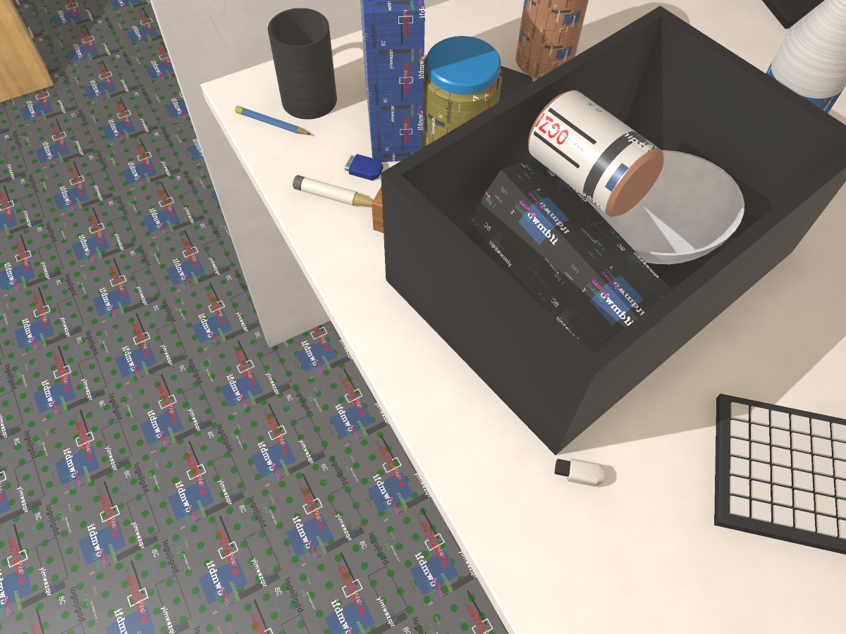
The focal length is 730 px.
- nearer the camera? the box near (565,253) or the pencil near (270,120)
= box
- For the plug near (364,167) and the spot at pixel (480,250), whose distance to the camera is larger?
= plug near (364,167)
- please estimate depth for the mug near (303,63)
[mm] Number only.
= 844
